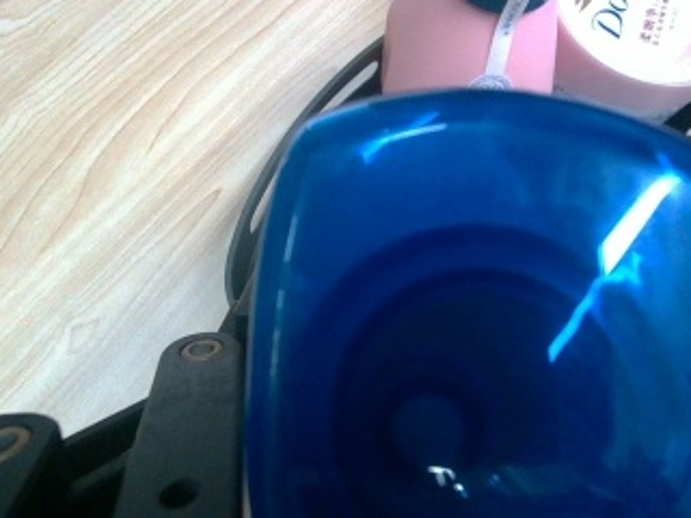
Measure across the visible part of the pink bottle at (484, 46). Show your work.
True span ≈ 6.5 cm
Edge pixels: (385, 46), (553, 46)
Apparent span = 553 − 385 = 168 px
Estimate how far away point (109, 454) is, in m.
0.068
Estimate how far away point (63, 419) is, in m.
0.230
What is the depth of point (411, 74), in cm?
18.3
